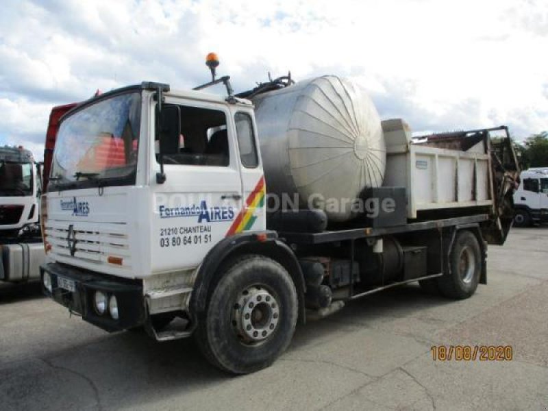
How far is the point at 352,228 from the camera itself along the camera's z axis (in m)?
5.66

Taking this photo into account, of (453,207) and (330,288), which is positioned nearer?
(330,288)

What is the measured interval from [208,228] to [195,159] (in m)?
0.61

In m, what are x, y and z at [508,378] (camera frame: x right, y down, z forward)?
(2.04, 1.51, 4.08)

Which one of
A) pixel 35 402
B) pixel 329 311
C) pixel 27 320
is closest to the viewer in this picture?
pixel 35 402

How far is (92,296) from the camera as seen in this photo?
3.93 m

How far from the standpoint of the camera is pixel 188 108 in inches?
162

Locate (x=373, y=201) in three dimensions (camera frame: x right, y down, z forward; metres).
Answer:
(1.19, -0.05, 5.57)

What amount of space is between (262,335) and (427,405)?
1496mm

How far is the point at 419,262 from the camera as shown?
6.63 meters

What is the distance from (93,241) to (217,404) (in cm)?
174

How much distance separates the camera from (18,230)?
333 inches

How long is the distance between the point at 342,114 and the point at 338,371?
9.01 ft

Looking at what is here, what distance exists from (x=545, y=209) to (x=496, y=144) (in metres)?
15.3

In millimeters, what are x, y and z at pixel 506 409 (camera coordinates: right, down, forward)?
(1740, 1530, 3504)

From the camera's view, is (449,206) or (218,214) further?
(449,206)

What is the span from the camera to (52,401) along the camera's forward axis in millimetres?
3773

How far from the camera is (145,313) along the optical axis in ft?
12.0

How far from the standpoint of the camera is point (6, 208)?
8.21 meters

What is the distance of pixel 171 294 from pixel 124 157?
1.20 m

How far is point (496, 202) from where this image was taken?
799 centimetres

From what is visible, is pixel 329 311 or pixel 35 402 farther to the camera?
pixel 329 311

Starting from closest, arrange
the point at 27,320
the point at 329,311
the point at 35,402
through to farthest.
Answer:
1. the point at 35,402
2. the point at 329,311
3. the point at 27,320
